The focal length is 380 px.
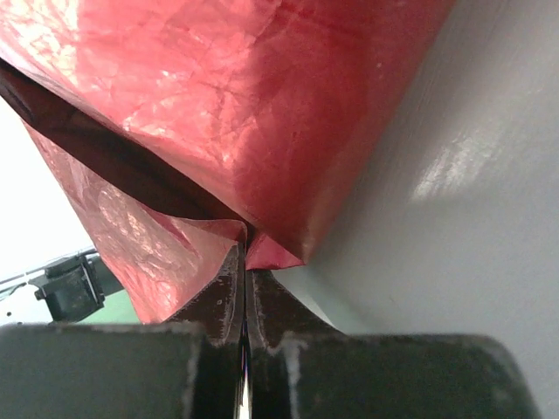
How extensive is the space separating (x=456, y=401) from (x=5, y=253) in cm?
96.5

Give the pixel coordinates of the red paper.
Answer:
(226, 105)

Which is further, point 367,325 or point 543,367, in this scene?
point 367,325

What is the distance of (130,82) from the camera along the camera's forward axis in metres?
0.098

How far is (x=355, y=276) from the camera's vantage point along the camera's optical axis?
11.3 cm

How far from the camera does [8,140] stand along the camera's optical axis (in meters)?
0.644

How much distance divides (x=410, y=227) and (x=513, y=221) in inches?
0.92

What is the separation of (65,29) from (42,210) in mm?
806

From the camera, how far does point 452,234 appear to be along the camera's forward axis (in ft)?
0.259

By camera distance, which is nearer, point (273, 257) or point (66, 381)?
point (66, 381)

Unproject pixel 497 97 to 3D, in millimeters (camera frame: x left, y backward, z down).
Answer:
(-35, -63, -18)

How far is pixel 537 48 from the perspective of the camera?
0.057 m

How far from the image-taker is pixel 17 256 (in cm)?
79.0

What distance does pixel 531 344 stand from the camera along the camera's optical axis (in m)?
0.072

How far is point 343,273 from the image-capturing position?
0.387ft

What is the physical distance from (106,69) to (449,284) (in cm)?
10.1

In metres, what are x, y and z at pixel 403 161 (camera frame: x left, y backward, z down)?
(-0.027, -0.084, -0.010)

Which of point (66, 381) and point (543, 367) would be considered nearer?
point (66, 381)
